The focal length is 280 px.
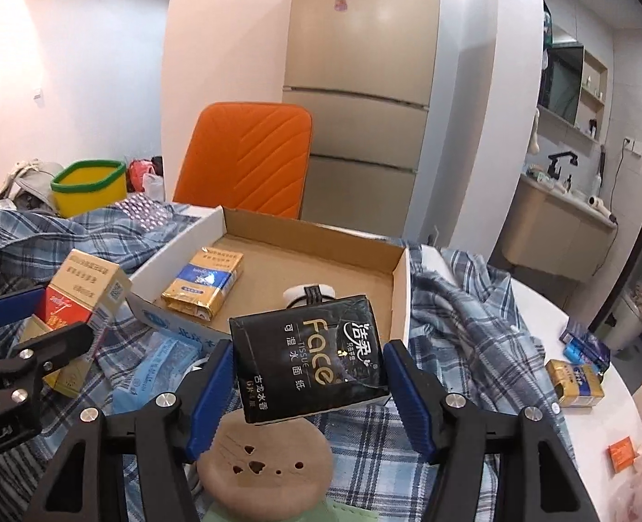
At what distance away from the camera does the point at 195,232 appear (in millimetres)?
300

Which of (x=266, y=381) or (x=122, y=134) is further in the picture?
(x=122, y=134)

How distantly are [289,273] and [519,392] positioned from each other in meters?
0.260

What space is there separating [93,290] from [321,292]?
0.596 ft

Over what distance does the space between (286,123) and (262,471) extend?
60.0 cm

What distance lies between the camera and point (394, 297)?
0.954 ft

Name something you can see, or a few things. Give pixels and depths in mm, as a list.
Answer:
- black tissue pack (311, 356): 108 mm
- blue packet (159, 365): 152 mm
- open cardboard box (403, 292): 255 mm
- round tan plush (265, 471): 122 mm

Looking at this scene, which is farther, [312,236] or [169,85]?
[169,85]

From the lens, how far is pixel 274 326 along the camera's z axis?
11.3 cm

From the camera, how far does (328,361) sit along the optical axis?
4.23 inches

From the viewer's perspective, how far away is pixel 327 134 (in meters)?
0.924

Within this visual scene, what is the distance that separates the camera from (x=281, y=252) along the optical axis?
0.342 m

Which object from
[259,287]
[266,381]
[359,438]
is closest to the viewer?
[266,381]

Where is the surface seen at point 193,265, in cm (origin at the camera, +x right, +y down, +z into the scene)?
(-13.0, 0.4, 27.0)

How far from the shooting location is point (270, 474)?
0.121 metres

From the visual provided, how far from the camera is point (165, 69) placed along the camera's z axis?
1212 mm

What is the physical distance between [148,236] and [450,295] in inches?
15.05

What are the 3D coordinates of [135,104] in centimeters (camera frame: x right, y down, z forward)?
(-200.2, -174.7, 226.0)
